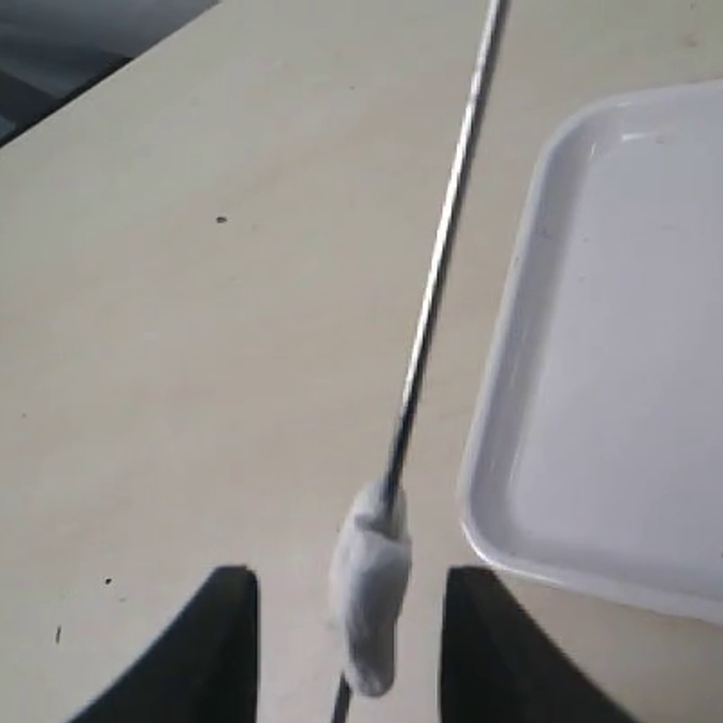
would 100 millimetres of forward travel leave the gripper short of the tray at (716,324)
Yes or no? Yes.
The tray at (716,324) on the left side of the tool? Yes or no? No.
